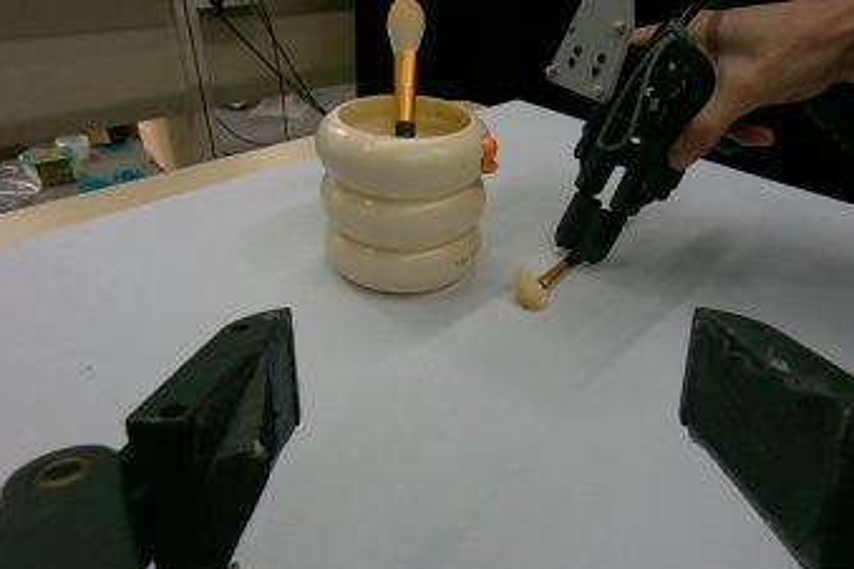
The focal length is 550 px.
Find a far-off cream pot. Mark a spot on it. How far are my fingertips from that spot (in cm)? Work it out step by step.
Where the fingertips would meet: at (498, 333), depth ≈ 11.2 cm
Far-off cream pot: at (401, 192), depth ≈ 29.6 cm
Ahead = object depth - fingertip depth = 29.6 - 11.2 = 18.4 cm
Right of the fingertips ≈ -3.5 cm
Down from the fingertips ≈ -6.5 cm
Total distance = √(ahead² + right² + down²) = √(18.4² + (-3.5)² + (-6.5)²) = 19.8 cm
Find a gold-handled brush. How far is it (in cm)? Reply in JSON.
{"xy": [406, 23], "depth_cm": 33.7}
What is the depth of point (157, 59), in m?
1.493
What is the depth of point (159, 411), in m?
0.067
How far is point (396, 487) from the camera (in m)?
0.232
